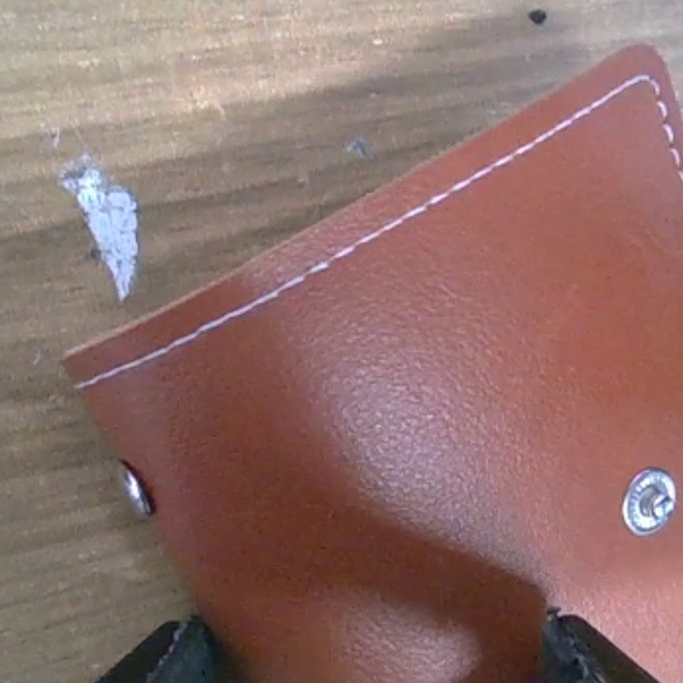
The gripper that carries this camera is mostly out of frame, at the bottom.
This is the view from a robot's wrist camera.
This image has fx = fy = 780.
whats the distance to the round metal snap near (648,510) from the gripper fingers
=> I'd put it at 42 mm.
